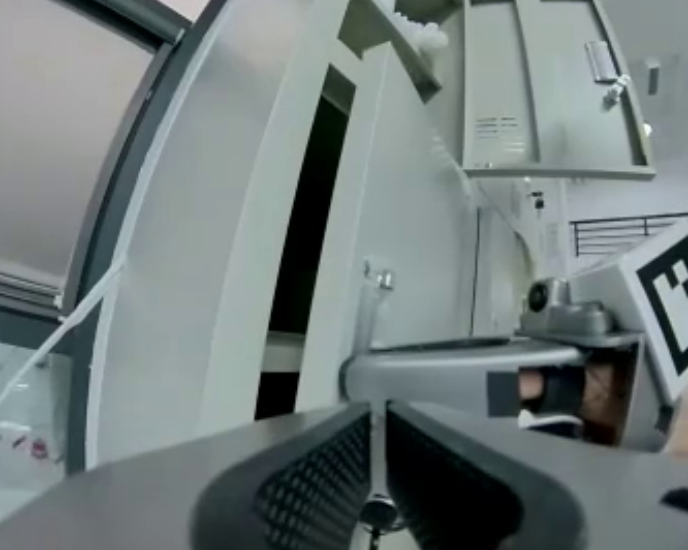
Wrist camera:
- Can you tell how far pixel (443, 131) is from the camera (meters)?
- 0.421 meters
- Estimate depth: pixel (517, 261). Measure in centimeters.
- 53.6 centimeters
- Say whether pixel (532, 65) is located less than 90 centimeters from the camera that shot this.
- Yes
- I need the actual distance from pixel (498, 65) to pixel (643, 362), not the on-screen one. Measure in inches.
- 19.3 inches
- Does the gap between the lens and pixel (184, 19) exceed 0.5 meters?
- Yes
